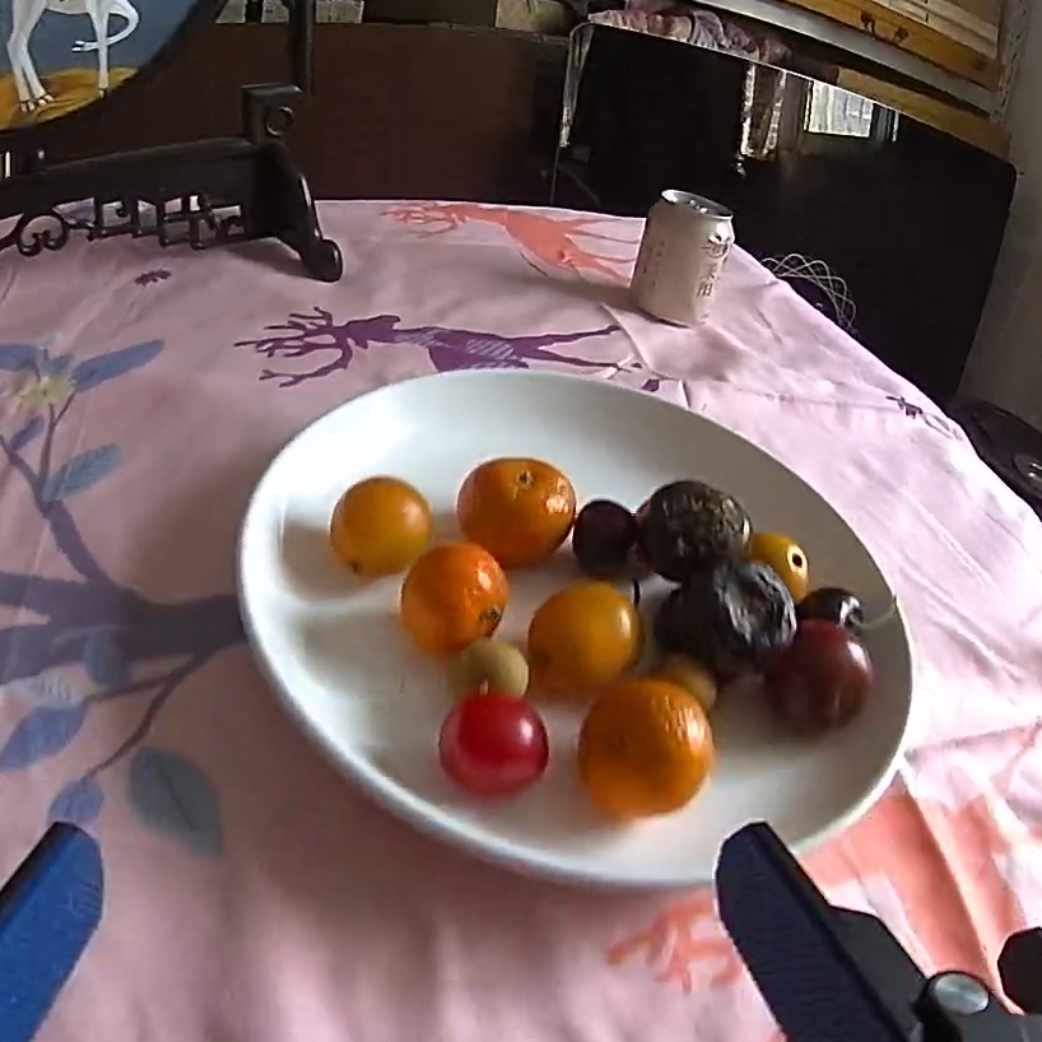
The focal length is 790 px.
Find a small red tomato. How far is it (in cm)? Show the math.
Location: (494, 739)
Edges: (440, 743), (548, 743)
Apparent size = 548 − 440 = 108 px
Actual size ≈ 3.1 cm
Distance = focal length × actual size / apparent size = 790 × 3.1 / 108 = 22.7 cm
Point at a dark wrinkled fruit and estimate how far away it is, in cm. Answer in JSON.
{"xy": [727, 618], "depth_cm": 24.0}
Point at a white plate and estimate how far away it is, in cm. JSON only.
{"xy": [339, 657], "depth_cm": 25.9}
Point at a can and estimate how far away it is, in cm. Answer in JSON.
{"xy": [685, 238], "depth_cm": 47.4}
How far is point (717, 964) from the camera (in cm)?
20.3
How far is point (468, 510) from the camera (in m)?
0.294
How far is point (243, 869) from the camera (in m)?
0.214
